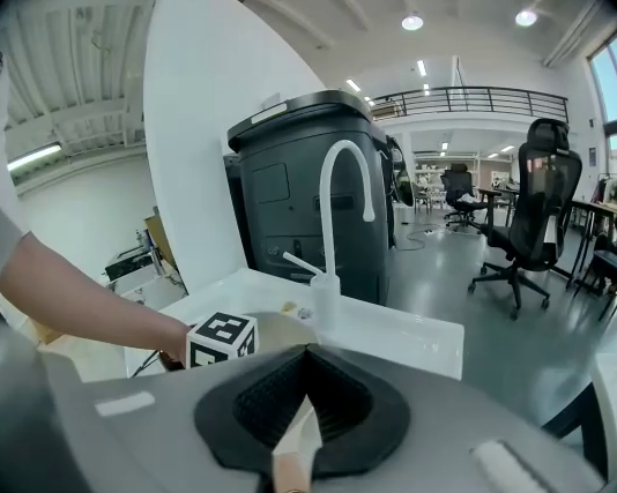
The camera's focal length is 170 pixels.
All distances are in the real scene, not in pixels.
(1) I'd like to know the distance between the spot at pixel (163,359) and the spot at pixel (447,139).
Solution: ~613.3 cm
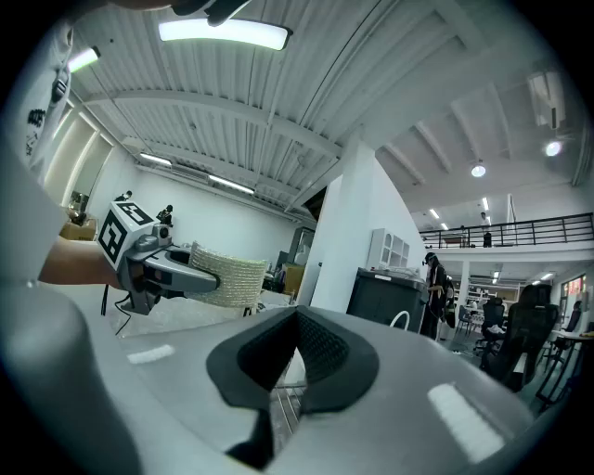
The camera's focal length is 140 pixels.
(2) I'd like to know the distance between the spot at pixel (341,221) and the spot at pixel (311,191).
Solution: ~164.0 cm
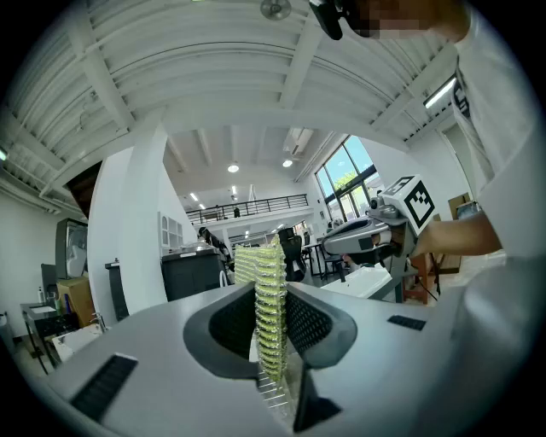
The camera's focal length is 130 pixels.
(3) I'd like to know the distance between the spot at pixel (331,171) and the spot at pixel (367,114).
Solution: ~440.6 cm
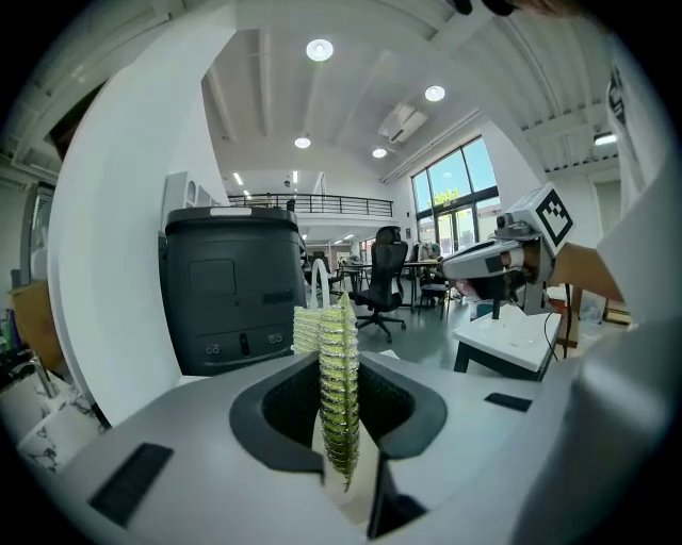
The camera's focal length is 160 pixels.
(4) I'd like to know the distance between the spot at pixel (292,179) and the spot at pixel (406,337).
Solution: ~578.0 cm
